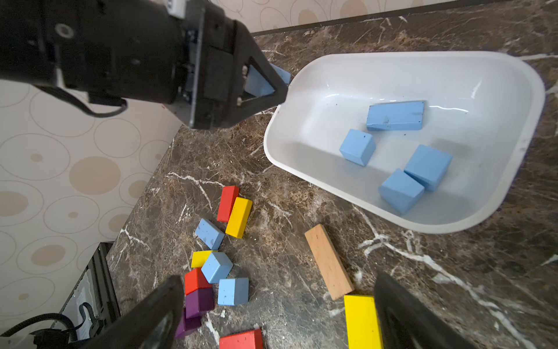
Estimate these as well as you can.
### What advance is still needed to bring the fingertips level with the long red block at (229, 194)?
0.236 metres

### How far does the arm still need to advance before the fingertips are even with the yellow bar at (200, 256)?
0.179 metres

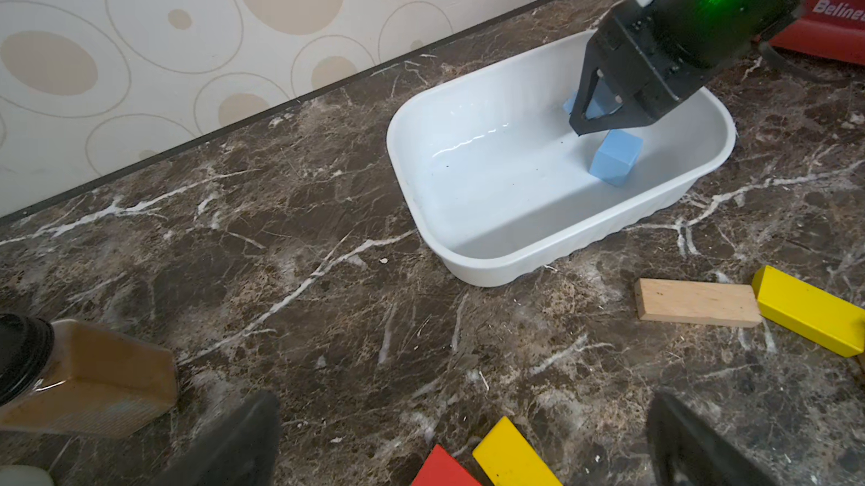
### What advance is still needed to bring the fingertips level with the white tub at (506, 200)?
0.227 metres

### How far does the arm still need to advance before the fingertips are even with the jar at (63, 376)?
0.072 metres

